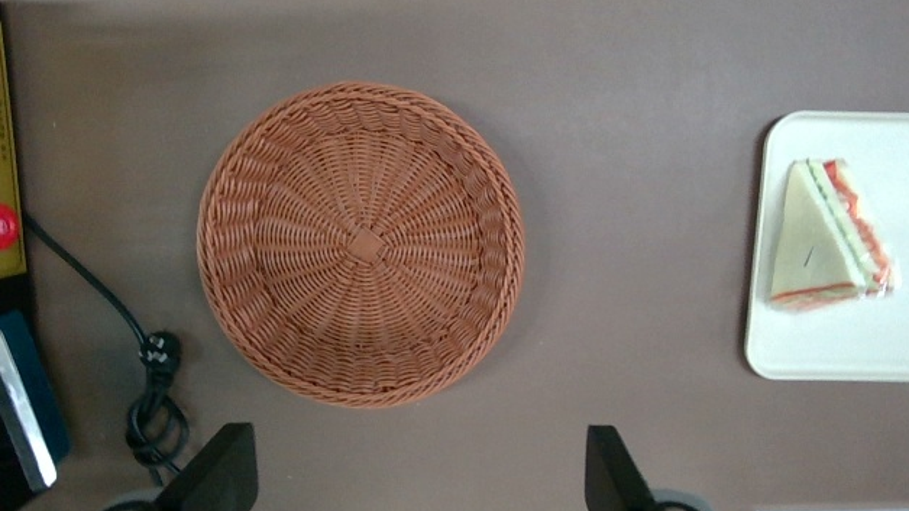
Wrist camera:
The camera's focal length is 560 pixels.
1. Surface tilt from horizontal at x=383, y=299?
2 deg
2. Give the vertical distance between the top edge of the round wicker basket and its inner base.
5 cm
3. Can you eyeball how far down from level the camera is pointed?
82 deg
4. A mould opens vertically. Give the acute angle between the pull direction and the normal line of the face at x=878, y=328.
1 deg
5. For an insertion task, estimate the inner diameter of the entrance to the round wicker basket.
28 cm
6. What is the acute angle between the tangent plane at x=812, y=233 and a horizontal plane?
89 deg
